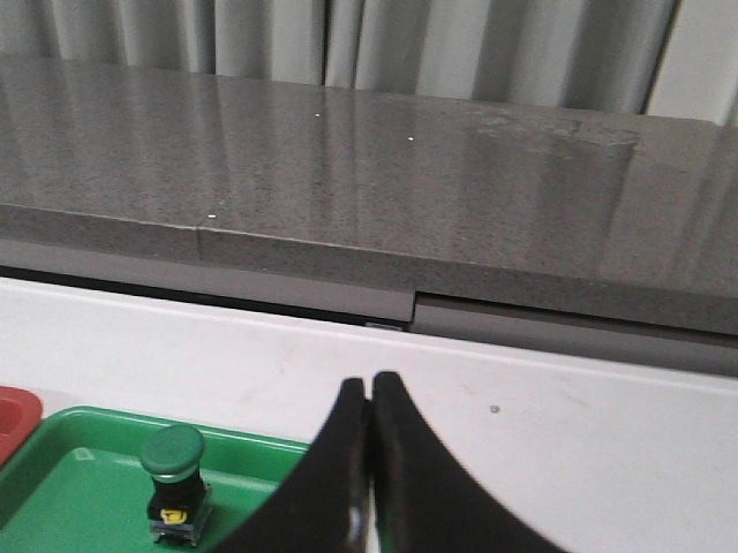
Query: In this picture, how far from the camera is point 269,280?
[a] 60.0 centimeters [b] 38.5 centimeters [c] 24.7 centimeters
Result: a
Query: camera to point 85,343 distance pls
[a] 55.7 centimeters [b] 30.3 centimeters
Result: a
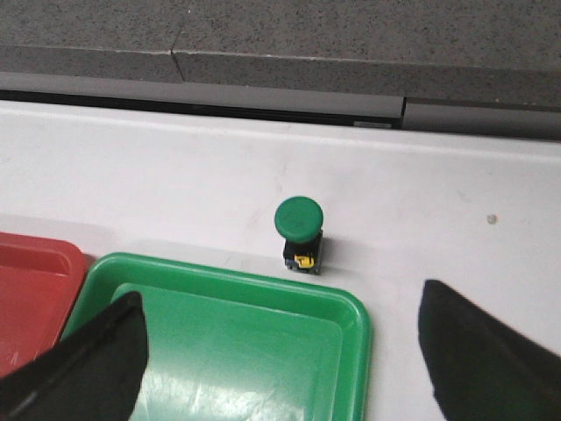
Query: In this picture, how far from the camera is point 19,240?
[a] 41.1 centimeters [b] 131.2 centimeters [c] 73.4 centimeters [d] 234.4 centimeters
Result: a
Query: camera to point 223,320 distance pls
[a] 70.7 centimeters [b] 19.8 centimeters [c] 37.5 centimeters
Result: c
